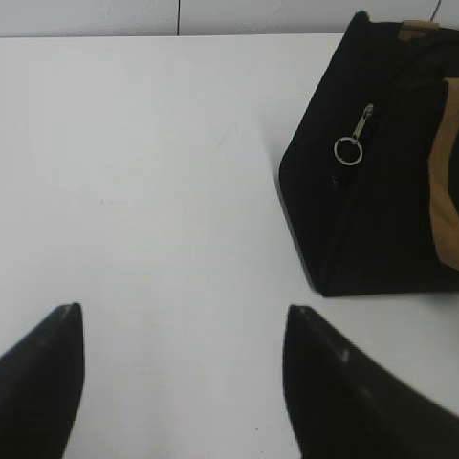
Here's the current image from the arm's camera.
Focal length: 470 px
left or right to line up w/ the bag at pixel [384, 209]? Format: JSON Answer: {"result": "right"}
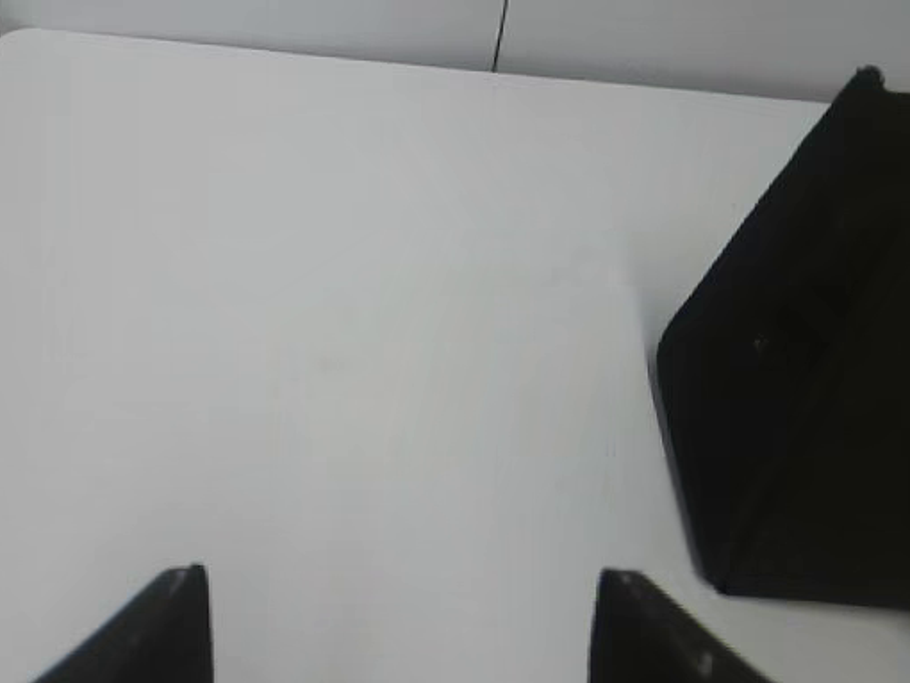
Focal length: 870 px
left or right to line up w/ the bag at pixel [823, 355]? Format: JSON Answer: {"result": "right"}
